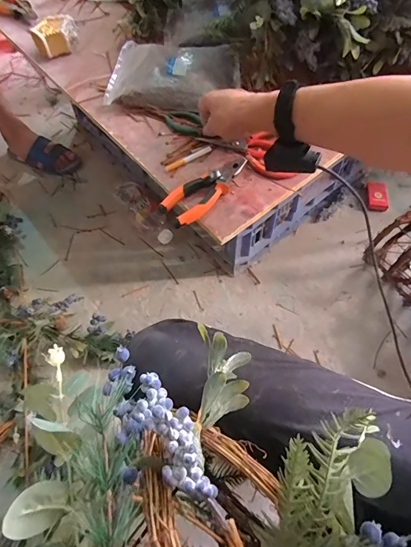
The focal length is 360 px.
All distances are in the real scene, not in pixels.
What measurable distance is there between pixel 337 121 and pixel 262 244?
60.7 cm

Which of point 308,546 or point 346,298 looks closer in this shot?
point 308,546

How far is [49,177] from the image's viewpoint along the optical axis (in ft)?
3.752

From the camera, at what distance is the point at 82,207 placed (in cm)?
109.5

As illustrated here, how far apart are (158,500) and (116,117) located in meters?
0.596

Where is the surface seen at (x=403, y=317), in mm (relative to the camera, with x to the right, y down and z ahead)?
(525, 117, 960)

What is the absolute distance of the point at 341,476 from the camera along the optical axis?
0.268 metres

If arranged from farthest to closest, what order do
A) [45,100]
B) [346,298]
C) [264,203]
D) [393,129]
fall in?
[45,100]
[346,298]
[264,203]
[393,129]

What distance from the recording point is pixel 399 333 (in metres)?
0.944

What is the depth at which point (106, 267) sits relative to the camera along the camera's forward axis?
100.9 centimetres

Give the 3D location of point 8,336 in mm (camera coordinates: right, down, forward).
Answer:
(-442, 140, 810)

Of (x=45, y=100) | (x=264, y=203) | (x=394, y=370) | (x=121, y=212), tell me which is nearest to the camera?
(x=264, y=203)

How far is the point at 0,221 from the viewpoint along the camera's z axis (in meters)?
0.961

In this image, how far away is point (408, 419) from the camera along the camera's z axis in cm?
40.3

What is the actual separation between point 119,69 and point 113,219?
48.3 cm

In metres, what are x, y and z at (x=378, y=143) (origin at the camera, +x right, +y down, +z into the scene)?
(0.177, -0.132, 0.369)

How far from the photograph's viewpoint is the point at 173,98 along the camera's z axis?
62.9 cm

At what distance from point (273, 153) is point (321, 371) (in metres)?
0.286

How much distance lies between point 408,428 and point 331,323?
552mm

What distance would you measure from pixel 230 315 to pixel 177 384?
0.571 m

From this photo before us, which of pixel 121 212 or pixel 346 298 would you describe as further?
pixel 121 212

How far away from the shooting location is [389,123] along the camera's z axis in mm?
349

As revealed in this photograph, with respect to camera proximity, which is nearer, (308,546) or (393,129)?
(308,546)
